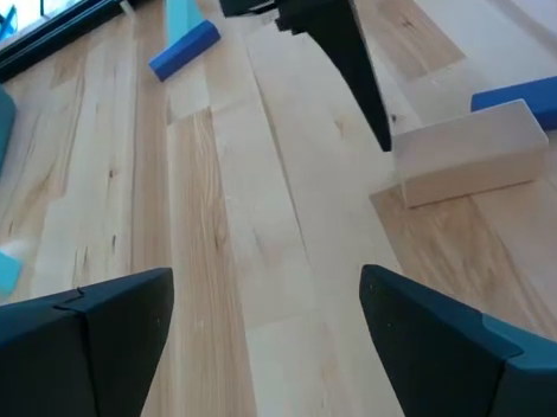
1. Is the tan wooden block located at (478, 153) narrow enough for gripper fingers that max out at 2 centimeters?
No.
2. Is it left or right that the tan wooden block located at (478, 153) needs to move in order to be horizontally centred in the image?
left
